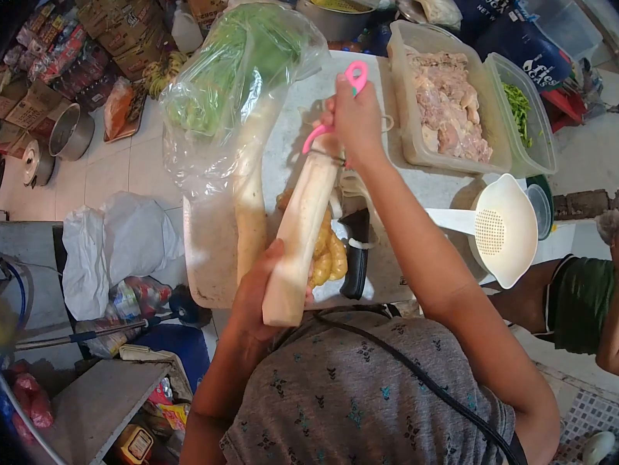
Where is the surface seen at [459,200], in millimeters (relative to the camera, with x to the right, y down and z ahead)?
(280, -61, 382)

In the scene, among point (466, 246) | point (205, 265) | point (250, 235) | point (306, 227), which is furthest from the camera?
point (466, 246)

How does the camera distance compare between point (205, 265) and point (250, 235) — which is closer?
point (250, 235)

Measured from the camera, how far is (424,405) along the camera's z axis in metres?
0.116

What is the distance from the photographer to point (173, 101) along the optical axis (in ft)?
0.745

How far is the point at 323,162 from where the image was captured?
0.271 m

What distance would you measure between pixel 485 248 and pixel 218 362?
1.564 ft

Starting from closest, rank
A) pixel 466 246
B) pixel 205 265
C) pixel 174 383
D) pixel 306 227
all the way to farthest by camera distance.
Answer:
pixel 306 227 → pixel 205 265 → pixel 466 246 → pixel 174 383

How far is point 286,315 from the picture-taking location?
201 mm

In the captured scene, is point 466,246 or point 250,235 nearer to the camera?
point 250,235

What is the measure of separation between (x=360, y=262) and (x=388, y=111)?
27.7cm

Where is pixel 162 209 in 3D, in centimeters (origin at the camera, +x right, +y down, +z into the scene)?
(-69.1, -10.6, 96.8)

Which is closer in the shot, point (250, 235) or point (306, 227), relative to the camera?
point (306, 227)

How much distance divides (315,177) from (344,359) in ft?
0.619

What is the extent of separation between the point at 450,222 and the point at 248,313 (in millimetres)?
288

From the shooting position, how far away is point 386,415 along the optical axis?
0.122 metres

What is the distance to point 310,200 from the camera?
25.1 centimetres

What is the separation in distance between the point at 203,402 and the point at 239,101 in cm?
37.4

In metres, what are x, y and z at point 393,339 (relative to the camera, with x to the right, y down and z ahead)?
(0.070, 0.091, 0.179)

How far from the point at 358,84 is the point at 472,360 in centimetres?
30.7

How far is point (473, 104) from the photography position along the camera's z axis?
351 mm

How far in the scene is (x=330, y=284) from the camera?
34.8 centimetres

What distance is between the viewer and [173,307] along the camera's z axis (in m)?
0.932
